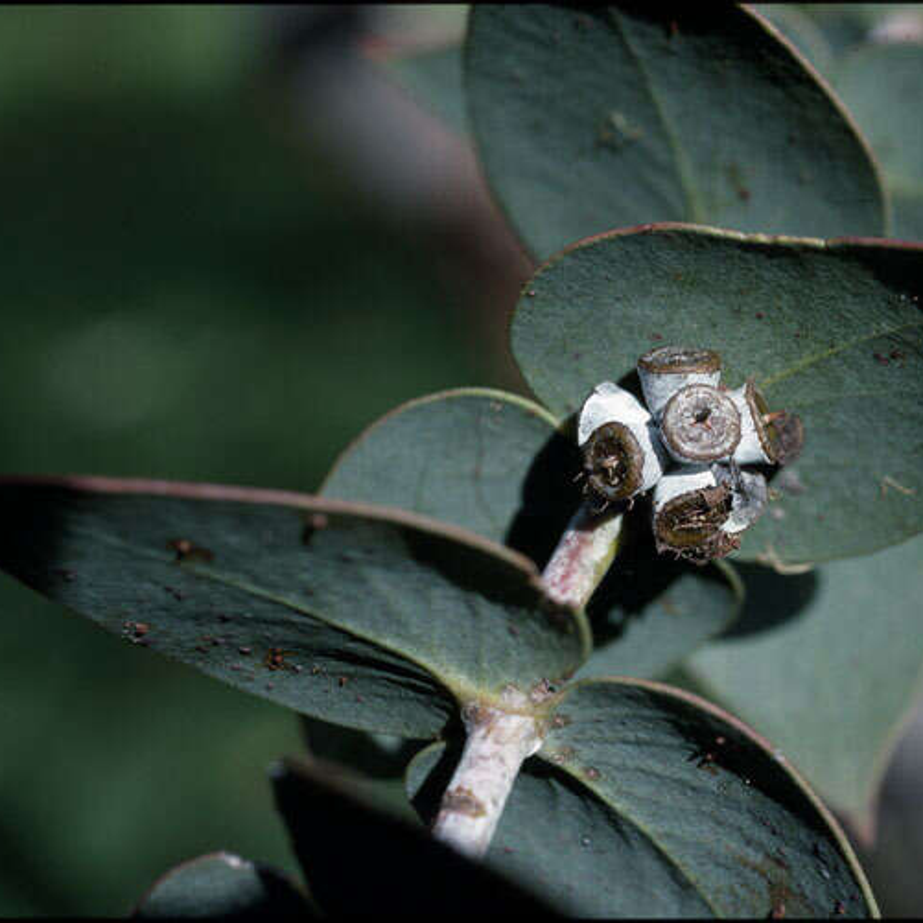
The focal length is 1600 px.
[request] How far back from the lens is the cluster of gumnut?
[reply] 12.2 centimetres
[request] I'm about to grab the cluster of gumnut. How wide is it?
[reply] 1.6 centimetres
[request] What's the range from the camera to the open seed capsule at (x=618, y=444)?
[reply] 12.3 centimetres
[request] Tell me the distance from the viewpoint to the green leaf at (x=833, y=363).
[reply] 12.7 centimetres
